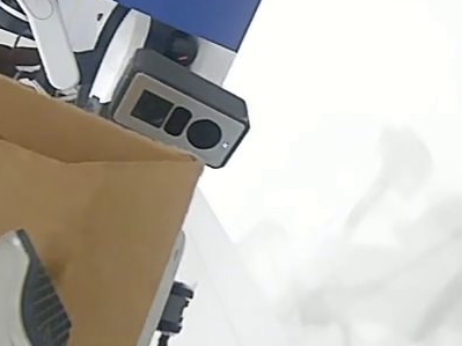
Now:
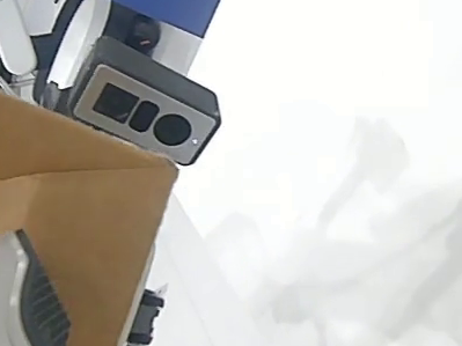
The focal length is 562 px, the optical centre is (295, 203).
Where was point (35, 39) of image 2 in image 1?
[78, 55]
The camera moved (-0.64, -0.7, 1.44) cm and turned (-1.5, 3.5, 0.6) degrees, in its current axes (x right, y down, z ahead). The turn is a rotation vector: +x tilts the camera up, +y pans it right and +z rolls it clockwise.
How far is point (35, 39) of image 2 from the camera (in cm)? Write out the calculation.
Same point in image 1: (78, 55)
Lens distortion: too large to triangulate
Depth by eye ≈ 268.3 cm
